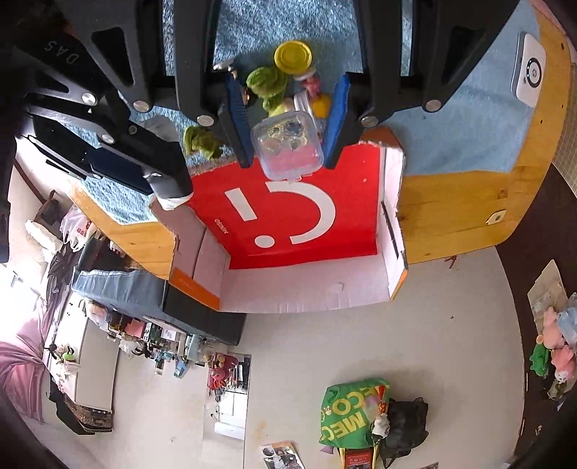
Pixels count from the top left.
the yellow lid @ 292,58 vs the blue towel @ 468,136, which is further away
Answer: the blue towel
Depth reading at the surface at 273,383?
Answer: 100.2 centimeters
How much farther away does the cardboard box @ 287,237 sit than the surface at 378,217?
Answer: 4.5 centimeters
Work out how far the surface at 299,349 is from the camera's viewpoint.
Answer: 111.1 centimeters
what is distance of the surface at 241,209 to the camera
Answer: 29.8 centimeters
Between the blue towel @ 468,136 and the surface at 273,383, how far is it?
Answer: 135.2 centimeters
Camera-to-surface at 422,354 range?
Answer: 87.0 centimeters
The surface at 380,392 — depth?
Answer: 73.0 centimeters
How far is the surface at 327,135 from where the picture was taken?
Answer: 9.9 centimeters
